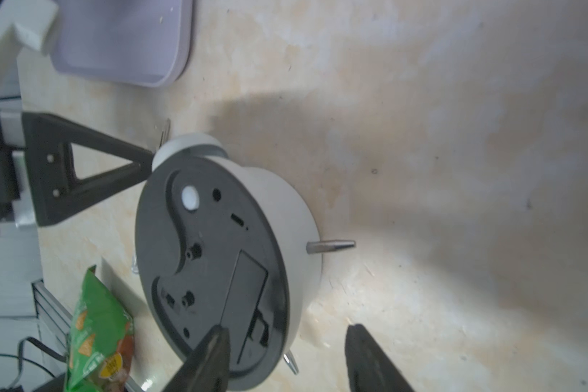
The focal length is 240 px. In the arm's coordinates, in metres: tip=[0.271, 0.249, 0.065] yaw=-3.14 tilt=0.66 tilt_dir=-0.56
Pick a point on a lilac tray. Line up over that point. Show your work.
Lilac tray: pixel (123, 39)
Where the gripper would land: (294, 321)
Offset right in the image ≈ -0.215 m
Offset up in the image ≈ 0.161 m
Image right, in the arm's axes = (cos(yaw), sin(yaw)) = (cos(-3.14), sin(-3.14)) = (-1.000, -0.002)
Image up, in the arm's axes = (-sin(yaw), cos(yaw)) = (0.002, -1.000)
Move = offset right * image right + offset up * image up = -0.215 * (-1.000, -0.002) + 0.161 * (0.002, -1.000) = (0.215, -0.161) m
Target = tip + move = (0.271, 0.249) + (0.215, -0.161) = (0.486, 0.088) m
Length of the move = sqrt(0.215^2 + (-0.161)^2) = 0.269 m
Lined up already (within 0.02 m)? 0.269 >= 0.02, so no
